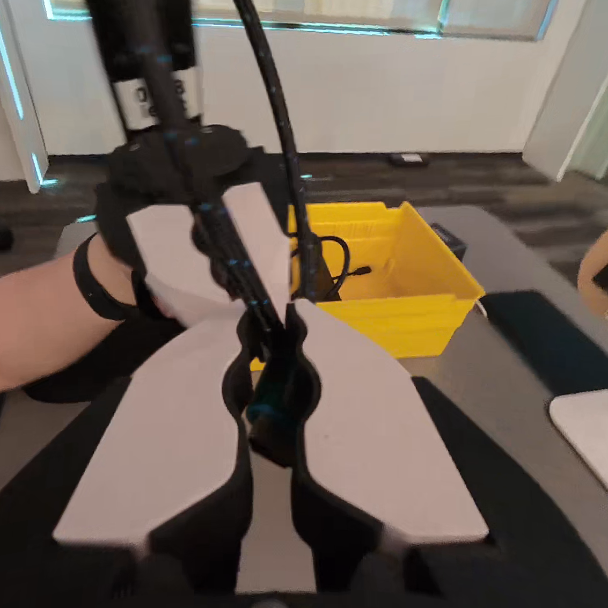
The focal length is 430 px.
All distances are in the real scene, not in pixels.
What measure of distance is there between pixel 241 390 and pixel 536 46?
369.6cm

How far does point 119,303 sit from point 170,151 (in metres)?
0.23

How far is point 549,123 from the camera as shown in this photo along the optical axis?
3239 mm

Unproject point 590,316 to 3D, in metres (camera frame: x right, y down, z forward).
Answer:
(0.390, 0.020, 0.622)

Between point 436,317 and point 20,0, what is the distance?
2762 mm

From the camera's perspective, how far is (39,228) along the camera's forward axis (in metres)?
2.04

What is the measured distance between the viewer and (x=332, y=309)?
42.8 centimetres

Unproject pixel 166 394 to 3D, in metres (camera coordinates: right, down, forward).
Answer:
(-0.029, 0.019, 0.088)

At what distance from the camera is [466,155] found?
3443mm

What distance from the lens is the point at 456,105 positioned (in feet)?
10.24

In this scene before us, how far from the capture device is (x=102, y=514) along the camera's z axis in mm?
63

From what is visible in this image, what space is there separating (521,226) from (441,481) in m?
2.78

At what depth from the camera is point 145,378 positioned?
3.62 inches

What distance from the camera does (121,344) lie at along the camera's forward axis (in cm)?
46.2

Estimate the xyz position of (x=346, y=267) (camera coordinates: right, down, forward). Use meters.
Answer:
(0.044, -0.037, 0.471)

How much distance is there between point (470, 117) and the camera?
3.20 m
